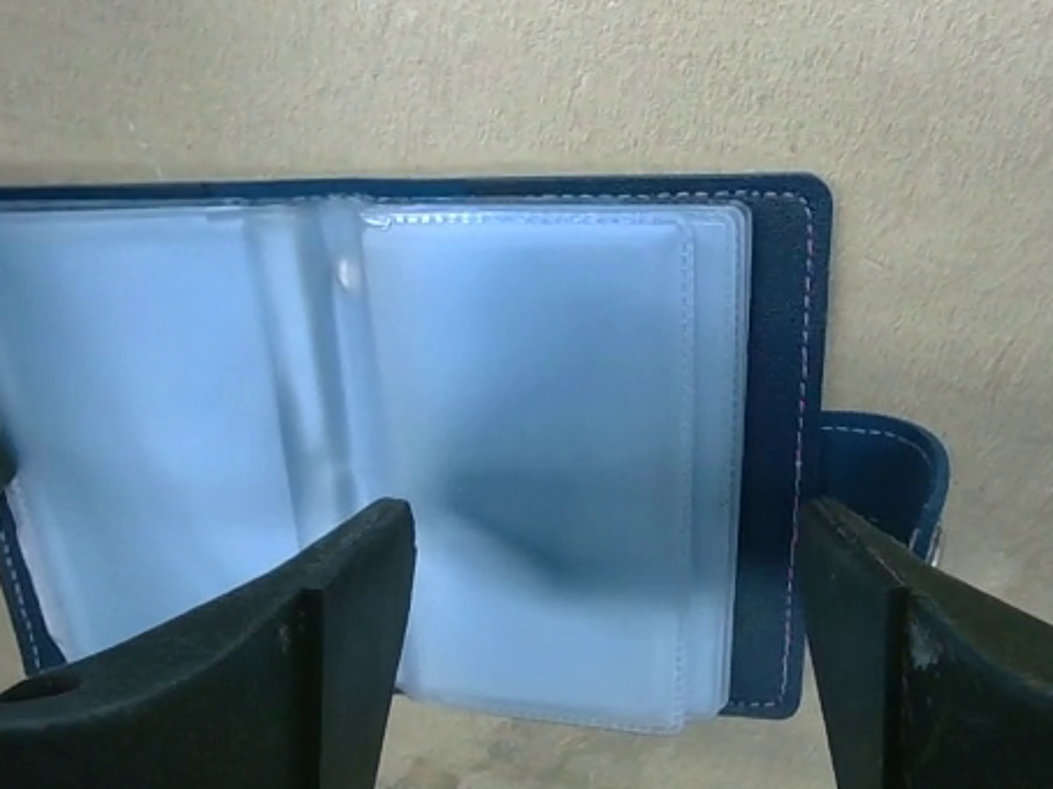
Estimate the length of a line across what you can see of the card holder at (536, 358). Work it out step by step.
Actual size ≈ 14.8 cm
Opposite edges: (20, 461), (815, 452)
Apparent size = √((815 − 20)² + (461 − 452)²) = 795 px
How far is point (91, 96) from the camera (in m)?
0.150
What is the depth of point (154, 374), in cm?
16.2
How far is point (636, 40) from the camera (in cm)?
14.0
